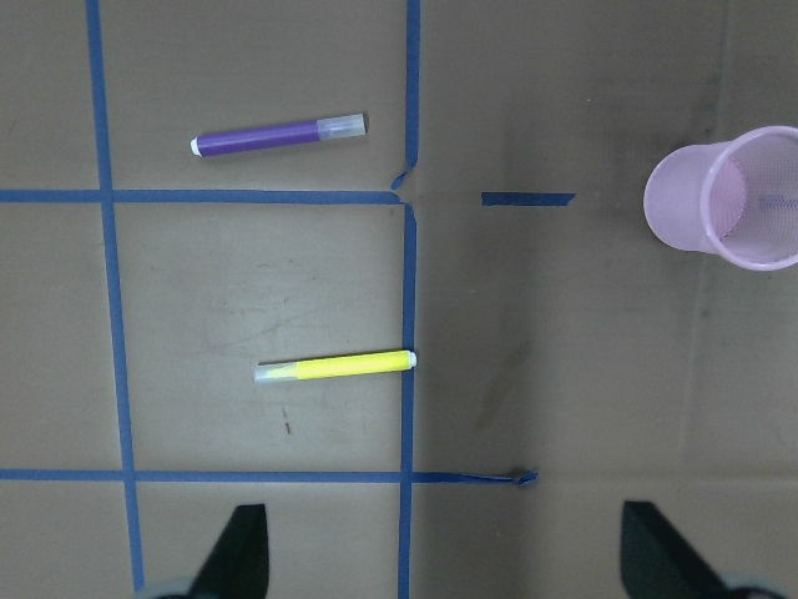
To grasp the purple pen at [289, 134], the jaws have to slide left.
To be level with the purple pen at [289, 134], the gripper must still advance 12 inches.
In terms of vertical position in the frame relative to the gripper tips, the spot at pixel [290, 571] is further down.
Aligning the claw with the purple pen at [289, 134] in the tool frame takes 4 inches left and 6 inches up.
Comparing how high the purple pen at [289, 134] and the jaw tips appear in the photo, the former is higher.
